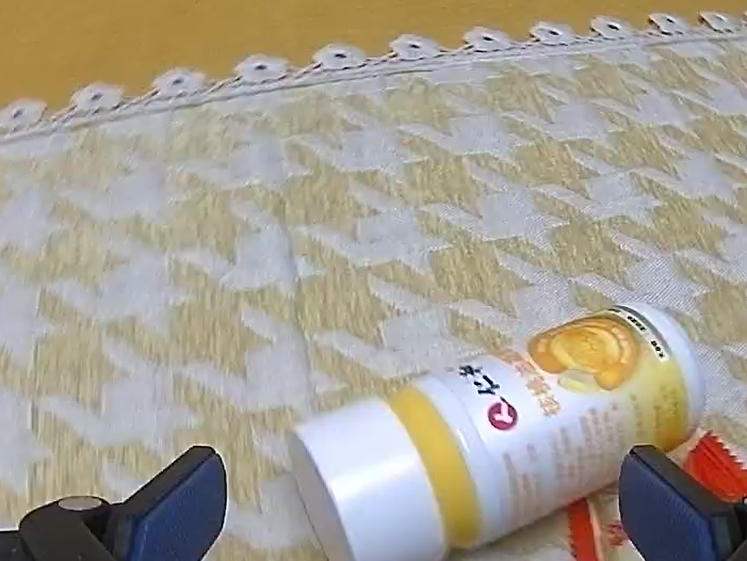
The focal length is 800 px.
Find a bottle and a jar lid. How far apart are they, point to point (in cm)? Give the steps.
Bottle: pixel (440, 465), depth ≈ 17.7 cm
Jar lid: pixel (363, 484), depth ≈ 17.1 cm
Difference in the image plane ≈ 1.7 cm
Depth difference = 17.7 − 17.1 = 0.6 cm
Straight-line distance = √(difference in the image plane² + depth difference²) = √(1.7² + 0.6²) = 1.8 cm
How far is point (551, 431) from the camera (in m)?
0.187
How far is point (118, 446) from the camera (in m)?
0.213
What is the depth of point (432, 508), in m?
0.175
